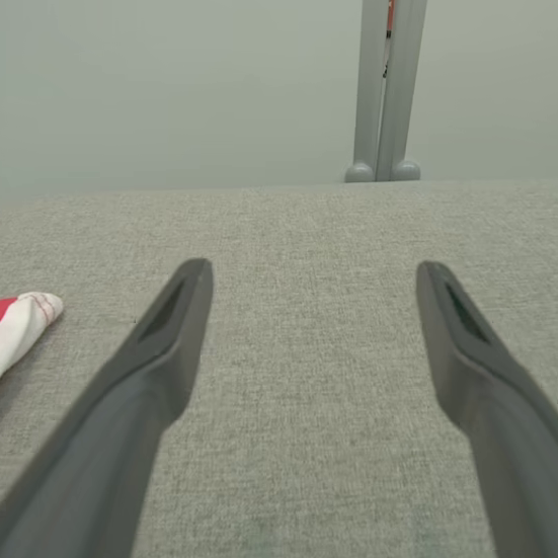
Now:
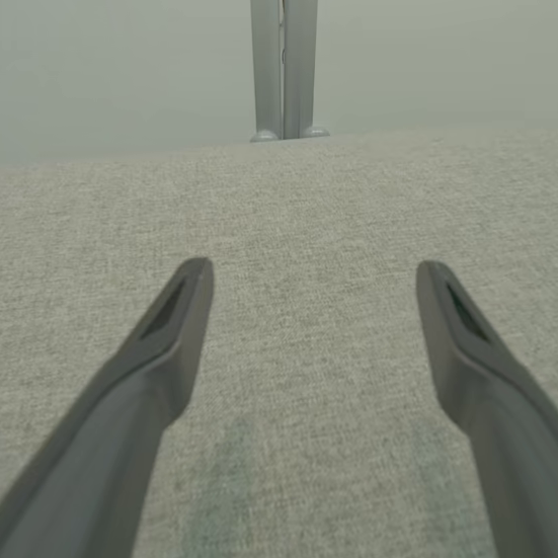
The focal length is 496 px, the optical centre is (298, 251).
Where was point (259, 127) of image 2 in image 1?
[355, 160]
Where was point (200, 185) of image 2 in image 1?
[334, 224]
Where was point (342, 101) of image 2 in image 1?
[434, 143]
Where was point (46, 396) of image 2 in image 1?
[249, 375]
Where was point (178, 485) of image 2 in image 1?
[351, 443]
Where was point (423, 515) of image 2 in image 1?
hidden
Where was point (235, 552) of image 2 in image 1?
[394, 489]
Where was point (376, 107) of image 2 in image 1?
[465, 149]
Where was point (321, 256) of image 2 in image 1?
hidden
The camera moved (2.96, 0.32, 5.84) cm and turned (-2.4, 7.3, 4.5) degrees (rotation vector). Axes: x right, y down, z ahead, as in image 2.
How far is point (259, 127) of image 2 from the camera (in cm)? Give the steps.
In image 1: (355, 160)
Lens distortion: small
Without the rotation = (355, 160) rotated by (2.4, -7.3, -4.5) degrees = (284, 137)
Disparity in x = 284 − 259 = 25 px
Pixels from centre = 284 − 298 = -14 px
Depth = (focal length × move right − pixels from centre × move ahead) / disparity = (496 × 2.96 − (-14) × 5.84) / 25 = (1468.16 − (-81.76)) / 25 = 1549.92 / 25 = 62.0 cm
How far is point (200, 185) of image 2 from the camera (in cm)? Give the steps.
In image 1: (334, 224)
Lens distortion: small
Without the rotation = (334, 224) rotated by (2.4, -7.3, -4.5) degrees = (268, 203)
Disparity in x = 268 − 200 = 68 px
Pixels from centre = 268 − 298 = -30 px
Depth = (focal length × move right − pixels from centre × move ahead) / disparity = (496 × 2.96 − (-30) × 5.84) / 68 = (1468.16 − (-175.2)) / 68 = 1643.36 / 68 = 24.2 cm
